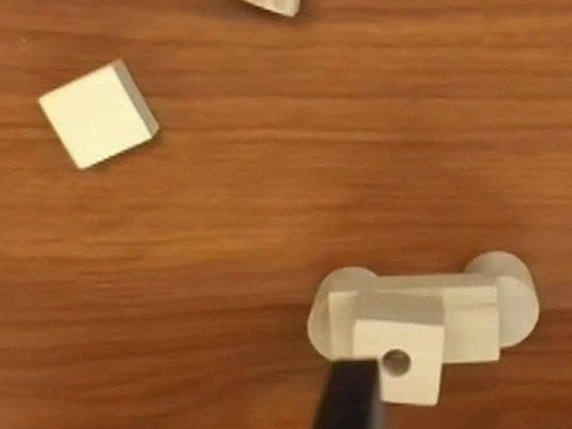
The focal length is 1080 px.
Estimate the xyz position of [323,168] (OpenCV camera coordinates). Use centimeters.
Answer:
(1.5, -1.7, 41.9)

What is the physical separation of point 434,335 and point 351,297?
42mm

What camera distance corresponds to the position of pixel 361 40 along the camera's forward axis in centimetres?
40.4

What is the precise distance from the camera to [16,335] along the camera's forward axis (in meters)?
0.458

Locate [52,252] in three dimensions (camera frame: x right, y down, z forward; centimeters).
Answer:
(-8.8, 1.6, 44.6)

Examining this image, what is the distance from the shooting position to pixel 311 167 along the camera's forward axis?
420mm

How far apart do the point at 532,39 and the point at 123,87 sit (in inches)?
5.86

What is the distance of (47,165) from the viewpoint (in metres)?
0.436

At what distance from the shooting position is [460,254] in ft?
1.376

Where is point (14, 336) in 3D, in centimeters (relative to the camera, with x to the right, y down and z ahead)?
(-10.6, 5.0, 45.9)

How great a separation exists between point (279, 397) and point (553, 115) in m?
0.160

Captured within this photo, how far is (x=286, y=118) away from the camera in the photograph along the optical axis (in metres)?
0.416

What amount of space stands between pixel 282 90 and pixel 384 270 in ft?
0.260

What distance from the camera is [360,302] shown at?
37.3cm

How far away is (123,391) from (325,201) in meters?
0.117

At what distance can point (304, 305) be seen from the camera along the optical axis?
0.435 meters

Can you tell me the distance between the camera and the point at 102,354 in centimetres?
45.5

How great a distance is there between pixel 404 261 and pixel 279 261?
49 mm
